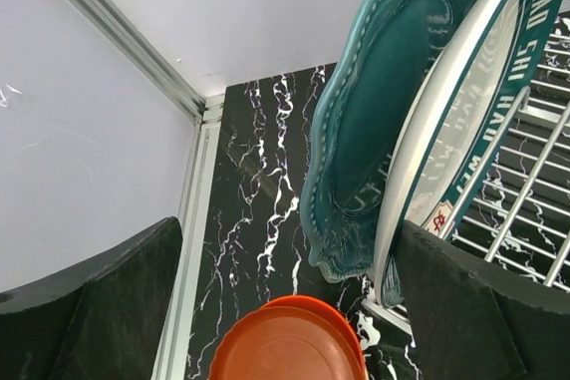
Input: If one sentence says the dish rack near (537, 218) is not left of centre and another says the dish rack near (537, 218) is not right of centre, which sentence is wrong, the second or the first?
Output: the second
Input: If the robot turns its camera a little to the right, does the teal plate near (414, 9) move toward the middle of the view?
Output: yes
